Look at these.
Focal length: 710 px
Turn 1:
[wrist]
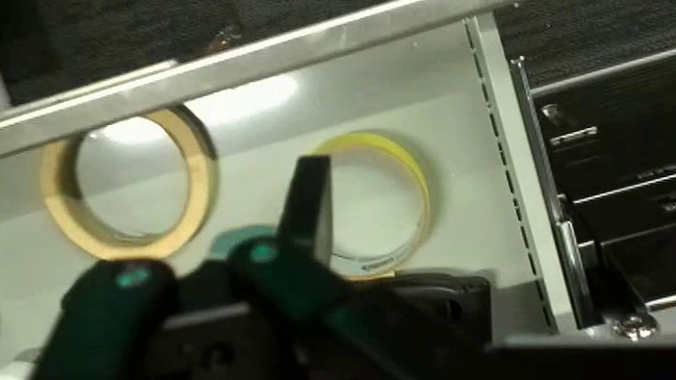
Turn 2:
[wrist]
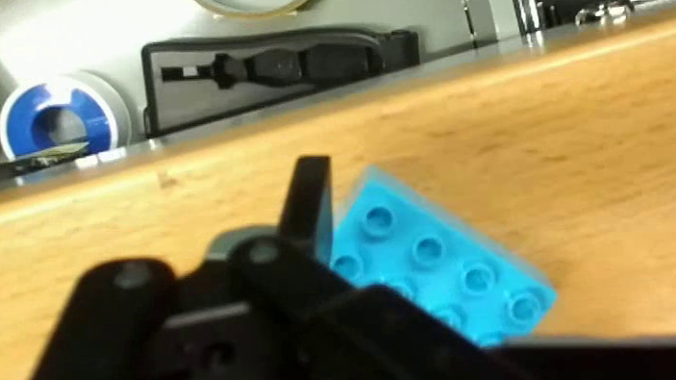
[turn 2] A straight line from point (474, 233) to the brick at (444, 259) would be 2.4 centimeters long.
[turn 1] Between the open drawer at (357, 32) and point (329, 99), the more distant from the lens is point (329, 99).
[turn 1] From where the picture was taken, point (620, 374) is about 8.9 centimeters away.
